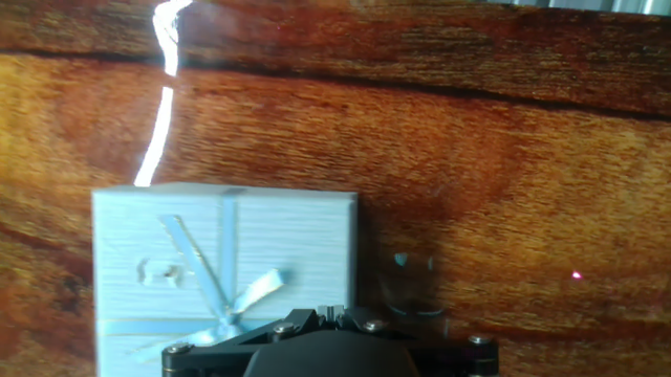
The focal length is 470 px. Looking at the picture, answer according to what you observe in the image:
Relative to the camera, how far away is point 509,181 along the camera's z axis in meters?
0.327

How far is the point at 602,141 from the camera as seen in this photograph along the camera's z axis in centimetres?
31.3

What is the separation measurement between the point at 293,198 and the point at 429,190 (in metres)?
0.108

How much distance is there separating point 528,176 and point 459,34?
109 millimetres

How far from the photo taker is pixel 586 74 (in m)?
0.312

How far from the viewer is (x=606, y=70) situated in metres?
0.310

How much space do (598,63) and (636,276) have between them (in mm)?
143

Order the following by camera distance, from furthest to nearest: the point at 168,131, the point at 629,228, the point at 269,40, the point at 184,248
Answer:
the point at 168,131, the point at 269,40, the point at 629,228, the point at 184,248

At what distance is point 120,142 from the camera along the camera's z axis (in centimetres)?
38.8

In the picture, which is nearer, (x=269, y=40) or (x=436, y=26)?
(x=436, y=26)

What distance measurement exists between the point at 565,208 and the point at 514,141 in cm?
5.7

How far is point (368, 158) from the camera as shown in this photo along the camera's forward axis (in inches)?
13.63

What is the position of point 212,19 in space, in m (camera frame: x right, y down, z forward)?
(-0.096, -0.126, 0.363)

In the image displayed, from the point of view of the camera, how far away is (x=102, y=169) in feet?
1.290

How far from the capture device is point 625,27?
12.02 inches

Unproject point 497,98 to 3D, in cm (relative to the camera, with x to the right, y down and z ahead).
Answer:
(10.8, -5.8, 32.5)

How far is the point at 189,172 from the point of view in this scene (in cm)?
37.7

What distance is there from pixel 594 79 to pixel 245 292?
261 mm

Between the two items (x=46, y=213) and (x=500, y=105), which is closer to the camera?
(x=500, y=105)

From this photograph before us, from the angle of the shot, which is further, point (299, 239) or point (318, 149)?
point (318, 149)

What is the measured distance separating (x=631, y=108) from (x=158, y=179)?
1.136 feet

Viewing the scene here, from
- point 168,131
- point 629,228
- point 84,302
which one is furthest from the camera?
point 84,302

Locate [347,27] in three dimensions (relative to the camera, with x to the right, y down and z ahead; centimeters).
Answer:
(0.6, -11.3, 34.1)
